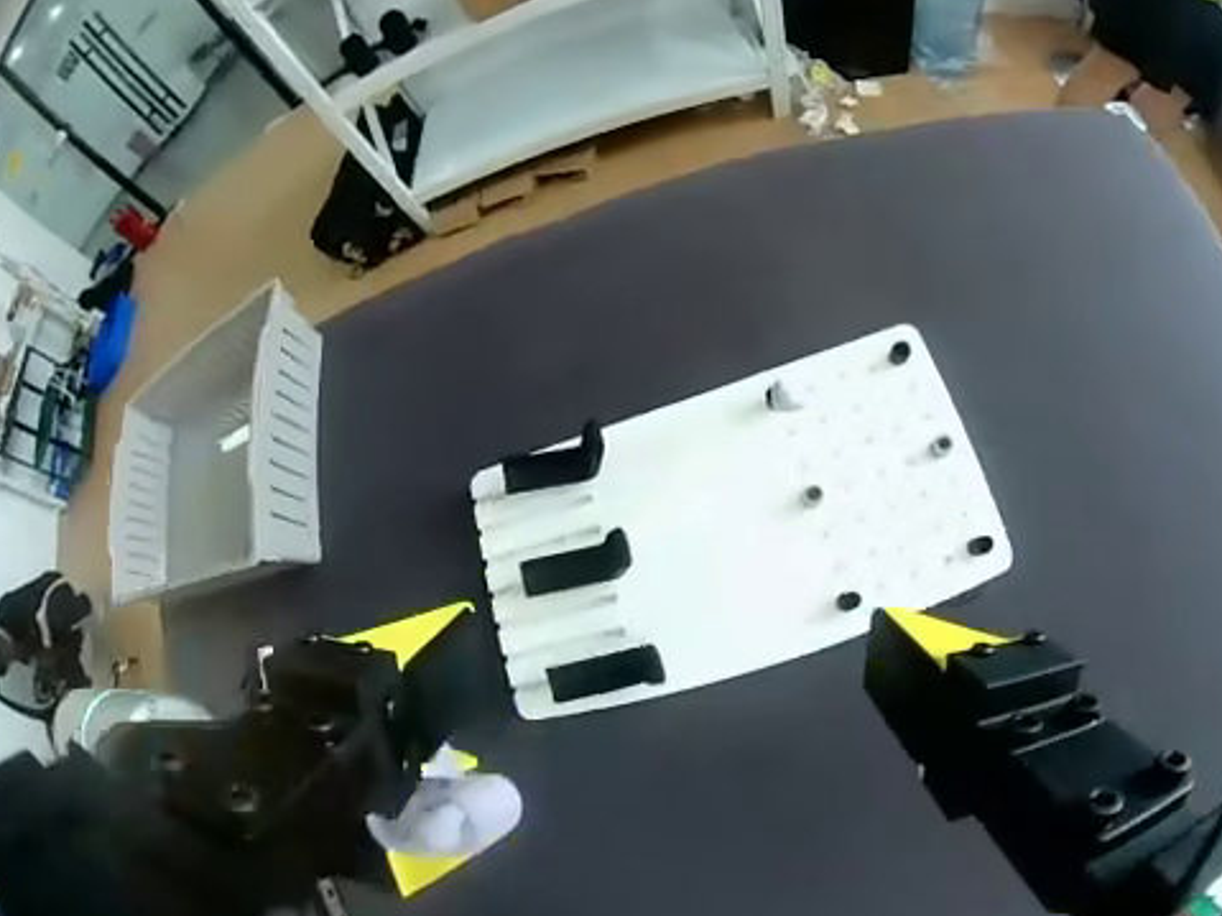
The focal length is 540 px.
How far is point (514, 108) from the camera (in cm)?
136.9
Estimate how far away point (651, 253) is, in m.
0.372
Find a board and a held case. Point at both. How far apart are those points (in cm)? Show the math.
Board: pixel (774, 498), depth ≈ 29.5 cm
Held case: pixel (460, 807), depth ≈ 11.7 cm
Difference across the image ≈ 13.3 cm
Depth difference = 29.5 − 11.7 = 17.8 cm
Straight-line distance = √(difference across the image² + depth difference²) = √(13.3² + 17.8²) = 22.2 cm
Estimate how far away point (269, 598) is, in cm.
33.9
